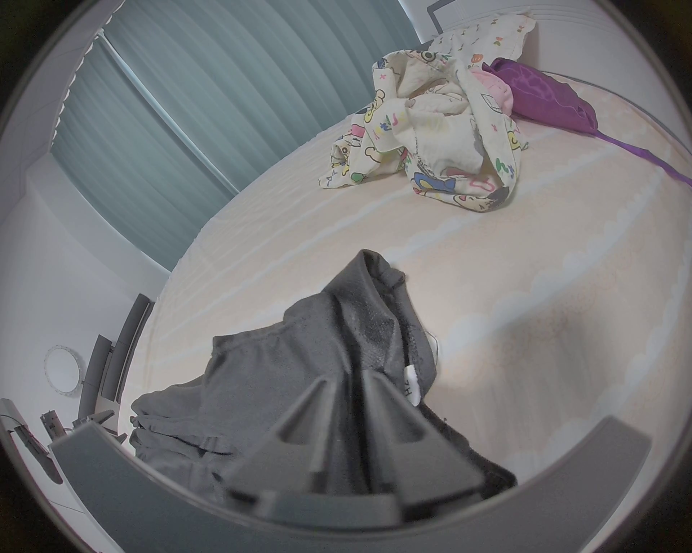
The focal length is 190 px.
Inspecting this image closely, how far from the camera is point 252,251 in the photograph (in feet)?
0.991

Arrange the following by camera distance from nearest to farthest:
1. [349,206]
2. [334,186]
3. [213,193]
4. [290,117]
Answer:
[349,206]
[334,186]
[290,117]
[213,193]

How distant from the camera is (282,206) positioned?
0.362m

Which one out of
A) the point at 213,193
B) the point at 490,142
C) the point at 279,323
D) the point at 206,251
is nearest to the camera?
the point at 490,142

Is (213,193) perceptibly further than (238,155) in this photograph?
Yes

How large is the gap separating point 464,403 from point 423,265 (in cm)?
9.0

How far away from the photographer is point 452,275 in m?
0.112

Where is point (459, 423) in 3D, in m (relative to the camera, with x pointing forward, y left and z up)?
(0.067, -0.055, -0.071)

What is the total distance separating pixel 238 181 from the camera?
1313 millimetres

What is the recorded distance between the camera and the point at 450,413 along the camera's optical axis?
7.2 centimetres

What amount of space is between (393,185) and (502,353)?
19.6 cm

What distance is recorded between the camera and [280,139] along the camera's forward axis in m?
1.139

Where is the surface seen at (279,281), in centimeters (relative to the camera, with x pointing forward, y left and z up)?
(20.5, 7.5, -0.5)

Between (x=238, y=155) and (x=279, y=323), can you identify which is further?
(x=238, y=155)

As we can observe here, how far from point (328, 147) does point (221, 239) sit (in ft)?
1.441

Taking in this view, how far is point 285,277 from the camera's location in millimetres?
201

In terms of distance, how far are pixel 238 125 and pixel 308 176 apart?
4.075 feet

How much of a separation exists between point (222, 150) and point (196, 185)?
40.9 centimetres

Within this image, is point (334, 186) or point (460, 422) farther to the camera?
point (334, 186)

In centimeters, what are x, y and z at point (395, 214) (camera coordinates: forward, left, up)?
(17.2, -4.8, 6.1)

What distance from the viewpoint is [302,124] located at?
1082mm

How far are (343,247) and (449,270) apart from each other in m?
0.101

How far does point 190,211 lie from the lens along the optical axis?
54.84 inches
